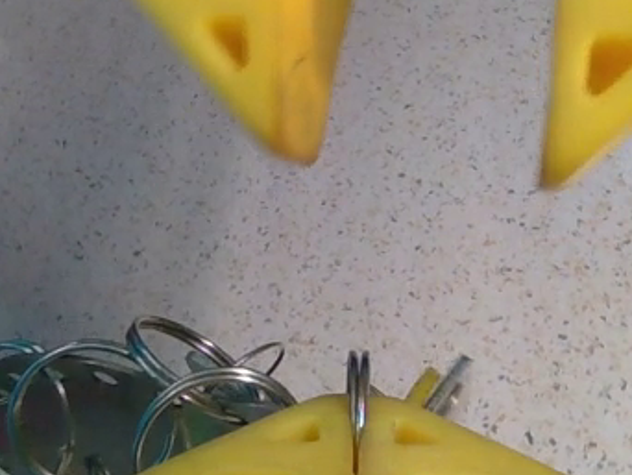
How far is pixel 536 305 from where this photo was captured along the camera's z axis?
327 millimetres

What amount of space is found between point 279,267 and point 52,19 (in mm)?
276

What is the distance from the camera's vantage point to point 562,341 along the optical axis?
316mm

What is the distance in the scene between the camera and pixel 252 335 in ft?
1.122

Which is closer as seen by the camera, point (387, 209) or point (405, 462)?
point (405, 462)

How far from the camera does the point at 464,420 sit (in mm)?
304

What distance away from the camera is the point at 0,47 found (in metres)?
0.493

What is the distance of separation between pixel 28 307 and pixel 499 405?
233 millimetres

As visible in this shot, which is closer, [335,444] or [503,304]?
[335,444]

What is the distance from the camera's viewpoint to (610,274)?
1.083 ft

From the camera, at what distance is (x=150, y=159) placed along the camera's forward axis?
41.3cm

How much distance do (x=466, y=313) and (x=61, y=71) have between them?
12.11 inches

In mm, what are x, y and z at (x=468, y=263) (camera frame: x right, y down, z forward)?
(73, 12, 345)

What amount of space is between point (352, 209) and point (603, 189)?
12.8cm

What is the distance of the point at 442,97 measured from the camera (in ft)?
1.336

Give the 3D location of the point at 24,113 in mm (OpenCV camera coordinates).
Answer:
(-181, -78, 451)

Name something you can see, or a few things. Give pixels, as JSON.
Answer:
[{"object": "keyring", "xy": [357, 389]}]

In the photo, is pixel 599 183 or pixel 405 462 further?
pixel 599 183
